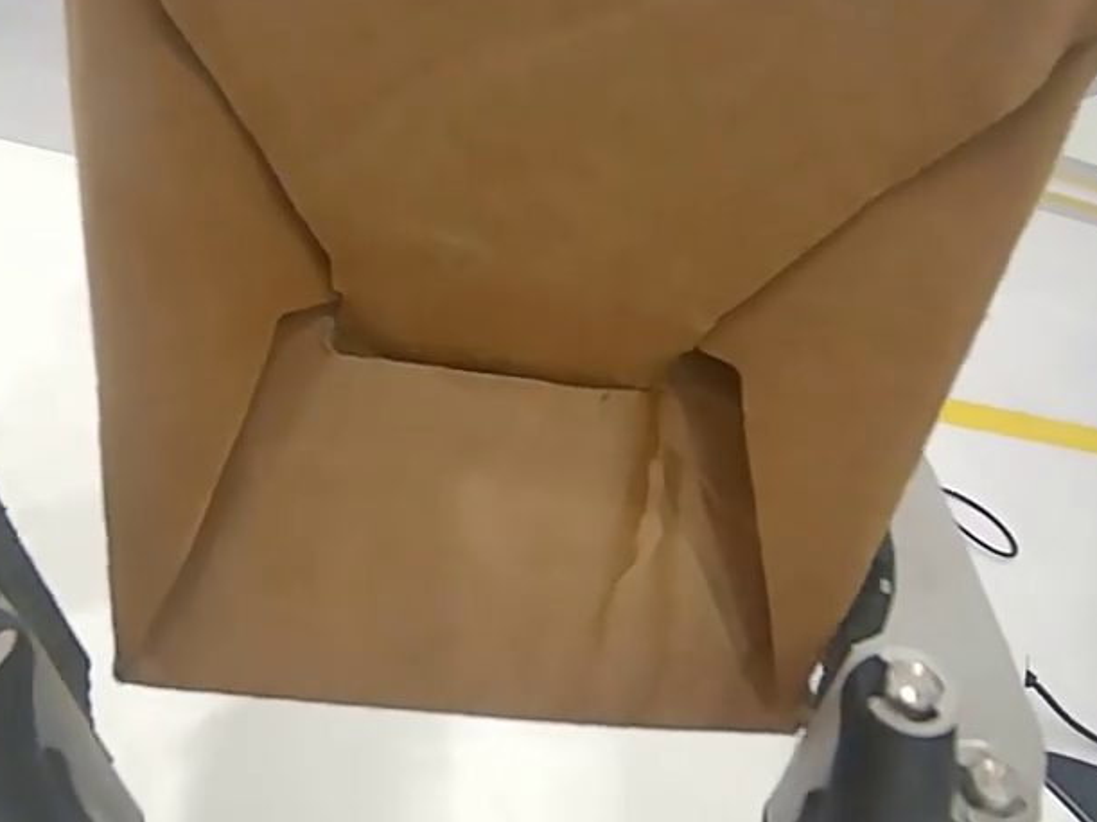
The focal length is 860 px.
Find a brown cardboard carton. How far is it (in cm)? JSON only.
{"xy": [552, 218], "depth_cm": 8.2}
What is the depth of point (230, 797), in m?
0.292
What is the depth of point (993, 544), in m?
1.565
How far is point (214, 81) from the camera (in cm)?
7.5
